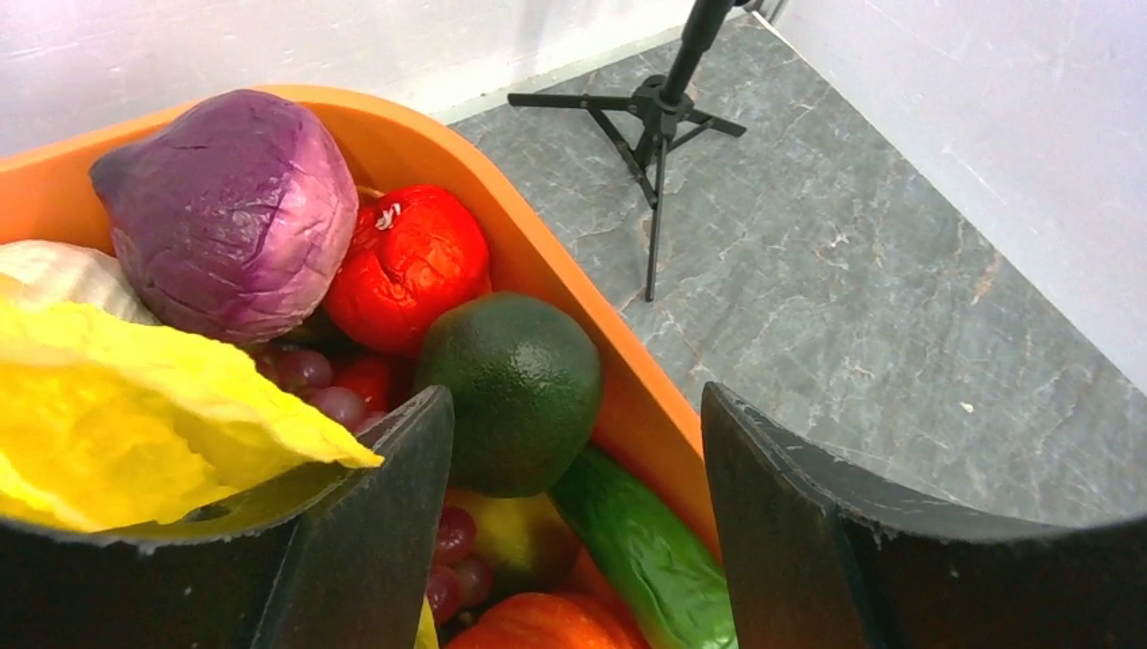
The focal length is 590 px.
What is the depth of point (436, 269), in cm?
18.5
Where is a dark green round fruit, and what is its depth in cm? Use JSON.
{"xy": [507, 392], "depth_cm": 15.0}
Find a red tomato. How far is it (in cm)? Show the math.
Position in the image: (405, 262)
Edges: (337, 323), (470, 212)
Span in the image = √((470 − 337)² + (323 − 212)²) = 173 px
Actual span ≈ 5.7 cm
Depth = focal length × actual span / span in the image = 590 × 5.7 / 173 = 19.4 cm
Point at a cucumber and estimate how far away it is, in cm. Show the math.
Position in the image: (649, 555)
Edges: (611, 583), (689, 529)
Span in the image = √((689 − 611)² + (583 − 529)²) = 95 px
Actual span ≈ 2.9 cm
Depth = focal length × actual span / span in the image = 590 × 2.9 / 95 = 18.0 cm
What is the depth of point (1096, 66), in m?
0.412
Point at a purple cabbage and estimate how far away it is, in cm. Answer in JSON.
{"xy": [230, 210], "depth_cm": 13.9}
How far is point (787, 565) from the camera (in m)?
0.087
